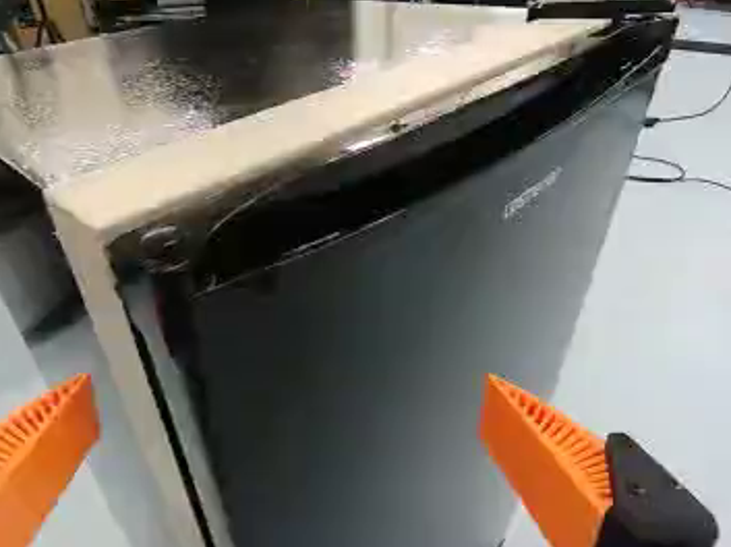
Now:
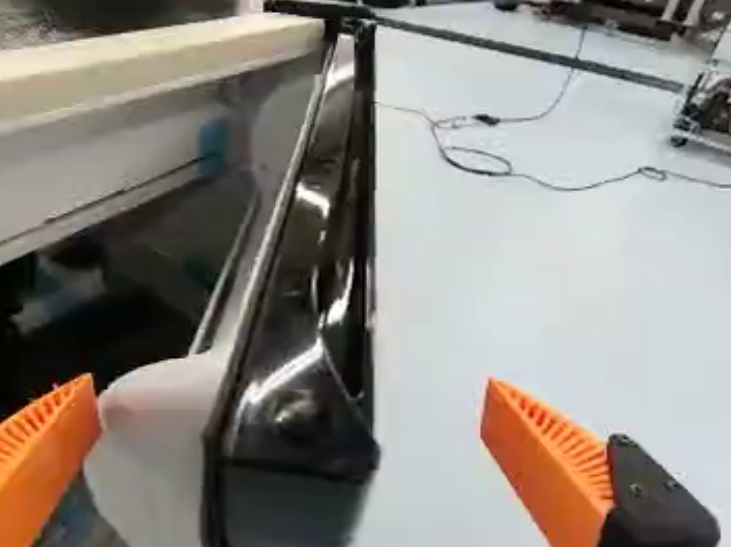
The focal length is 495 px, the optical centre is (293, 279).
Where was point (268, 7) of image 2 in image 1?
[534, 12]
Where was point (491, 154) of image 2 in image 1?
[657, 158]
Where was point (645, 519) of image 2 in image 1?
on the gripper
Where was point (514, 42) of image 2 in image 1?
hidden
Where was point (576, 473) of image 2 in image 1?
on the gripper
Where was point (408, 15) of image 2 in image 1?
hidden
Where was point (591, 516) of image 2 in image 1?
on the gripper
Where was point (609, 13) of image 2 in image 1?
out of view
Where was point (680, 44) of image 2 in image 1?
out of view
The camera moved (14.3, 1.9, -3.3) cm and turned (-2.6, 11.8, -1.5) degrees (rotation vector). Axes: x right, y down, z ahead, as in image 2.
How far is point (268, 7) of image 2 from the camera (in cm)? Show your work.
Match in image 1: (534, 12)
Lens distortion: small
Without the rotation = (534, 12) rotated by (2.6, -11.8, 1.5) degrees = (429, 9)
Shift in x = 429 - 268 = 161 px
Pixels from centre = 429 - 293 = 136 px
Depth = (focal length * move right - pixels from centre * move ahead) / shift = (495 * 14.3 - 136 * (-3.3)) / 161 = (7078.5 - (-448.8)) / 161 = 7527.3 / 161 = 46.8 cm
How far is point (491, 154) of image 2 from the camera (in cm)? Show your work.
Match in image 1: (657, 158)
Lens distortion: small
Without the rotation = (657, 158) rotated by (2.6, -11.8, 1.5) degrees = (525, 157)
Shift in x = 525 - 491 = 34 px
Pixels from centre = 525 - 293 = 232 px
Depth = (focal length * move right - pixels from centre * move ahead) / shift = (495 * 14.3 - 232 * (-3.3)) / 34 = (7078.5 - (-765.6)) / 34 = 7844.1 / 34 = 230.7 cm
